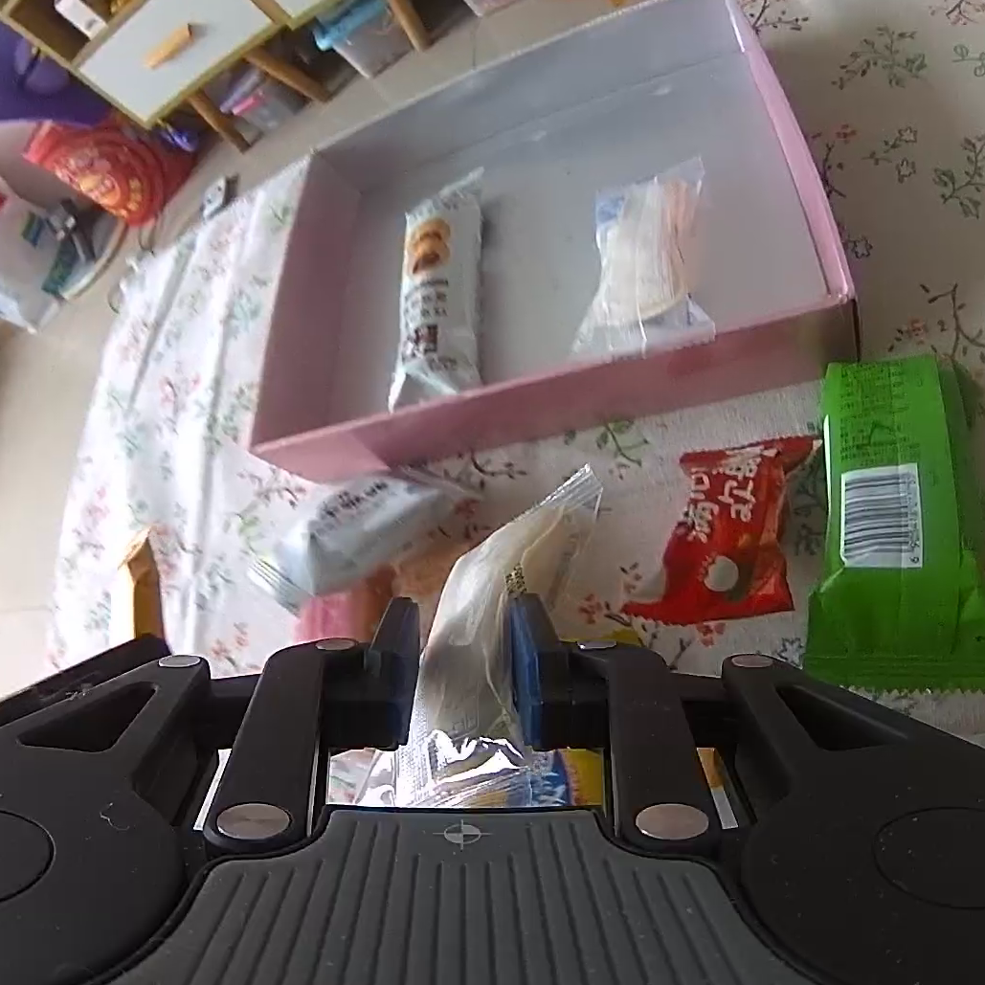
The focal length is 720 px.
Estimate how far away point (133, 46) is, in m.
1.021
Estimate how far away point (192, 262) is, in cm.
51.5
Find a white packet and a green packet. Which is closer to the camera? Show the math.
White packet: at (439, 279), depth ≈ 30.6 cm
Green packet: at (906, 611), depth ≈ 14.2 cm
Depths: 14.2 < 30.6
Closer to the camera: green packet
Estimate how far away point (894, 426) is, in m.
0.169
